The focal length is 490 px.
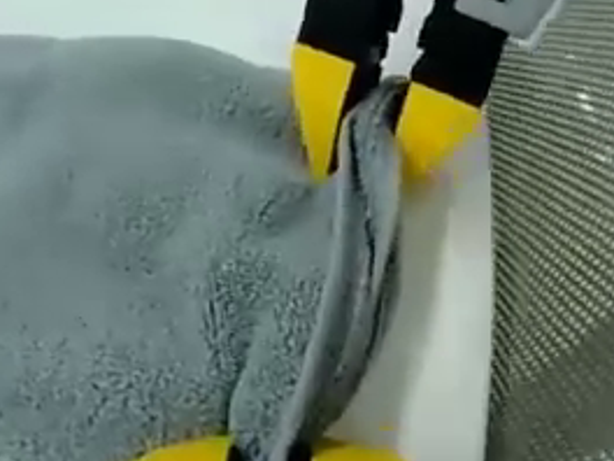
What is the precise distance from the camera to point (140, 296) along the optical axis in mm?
138

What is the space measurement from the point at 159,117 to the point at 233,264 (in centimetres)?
7.3

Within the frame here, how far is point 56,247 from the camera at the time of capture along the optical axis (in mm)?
146

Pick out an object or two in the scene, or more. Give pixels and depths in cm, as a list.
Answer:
- grey towel [50, 254]: 14.5 cm

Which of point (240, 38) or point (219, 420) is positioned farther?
point (240, 38)

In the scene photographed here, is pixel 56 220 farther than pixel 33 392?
Yes

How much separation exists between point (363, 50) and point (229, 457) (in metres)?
0.117

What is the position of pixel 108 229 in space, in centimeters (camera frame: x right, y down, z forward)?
(-6.4, 0.0, 15.0)

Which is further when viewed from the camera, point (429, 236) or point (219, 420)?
point (429, 236)

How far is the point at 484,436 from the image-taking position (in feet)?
0.427

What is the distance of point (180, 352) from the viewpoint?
127mm

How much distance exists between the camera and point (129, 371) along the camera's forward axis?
0.124 metres

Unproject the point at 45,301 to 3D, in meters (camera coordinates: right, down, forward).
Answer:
(-0.080, 0.022, 0.135)

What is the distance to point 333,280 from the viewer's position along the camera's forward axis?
12.5cm

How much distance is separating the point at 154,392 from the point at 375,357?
0.064 m

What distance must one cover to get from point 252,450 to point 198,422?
1.9 cm

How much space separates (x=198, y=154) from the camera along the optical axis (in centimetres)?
16.7

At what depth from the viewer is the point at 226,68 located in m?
0.187
